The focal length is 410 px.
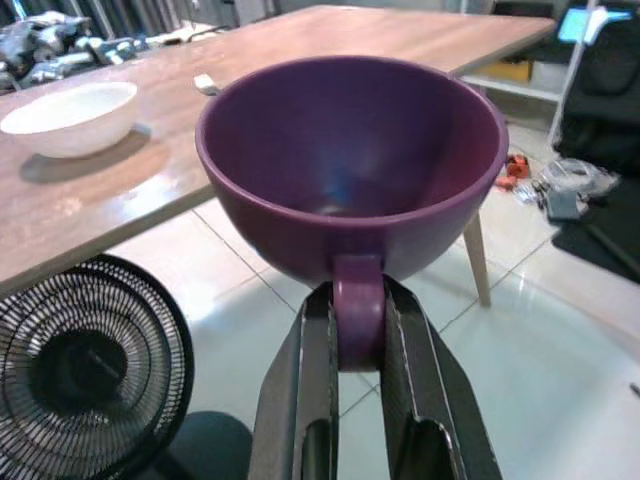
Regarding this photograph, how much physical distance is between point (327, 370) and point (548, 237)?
1.274 m

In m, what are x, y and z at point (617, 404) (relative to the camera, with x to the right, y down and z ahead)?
(0.579, 0.333, 0.799)

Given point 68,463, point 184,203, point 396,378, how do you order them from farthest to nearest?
1. point 68,463
2. point 184,203
3. point 396,378

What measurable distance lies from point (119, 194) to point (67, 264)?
0.087 meters

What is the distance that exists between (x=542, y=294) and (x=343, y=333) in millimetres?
1084

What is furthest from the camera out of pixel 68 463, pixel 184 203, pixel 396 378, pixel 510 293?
pixel 510 293

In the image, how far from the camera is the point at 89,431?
1.628 ft

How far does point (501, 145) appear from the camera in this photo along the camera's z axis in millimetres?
106

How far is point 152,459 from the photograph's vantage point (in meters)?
0.535

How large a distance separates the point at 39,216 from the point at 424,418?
410mm

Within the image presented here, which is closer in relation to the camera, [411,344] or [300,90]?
[411,344]

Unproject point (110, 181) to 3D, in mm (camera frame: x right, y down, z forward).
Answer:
(-211, -54, 400)

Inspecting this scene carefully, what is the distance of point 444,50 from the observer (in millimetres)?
591

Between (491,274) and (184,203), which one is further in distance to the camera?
(491,274)

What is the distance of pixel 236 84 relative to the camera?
13.4 centimetres

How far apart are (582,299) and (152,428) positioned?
976mm

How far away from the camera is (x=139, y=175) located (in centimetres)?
40.0

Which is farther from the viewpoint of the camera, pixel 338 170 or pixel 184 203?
pixel 184 203

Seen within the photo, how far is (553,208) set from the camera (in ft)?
4.033

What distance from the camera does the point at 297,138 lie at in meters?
0.165

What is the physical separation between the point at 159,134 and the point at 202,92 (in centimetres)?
14.4

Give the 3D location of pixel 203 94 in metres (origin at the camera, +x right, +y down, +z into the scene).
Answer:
(-0.172, -0.202, 0.577)

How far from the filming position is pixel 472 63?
55.3cm
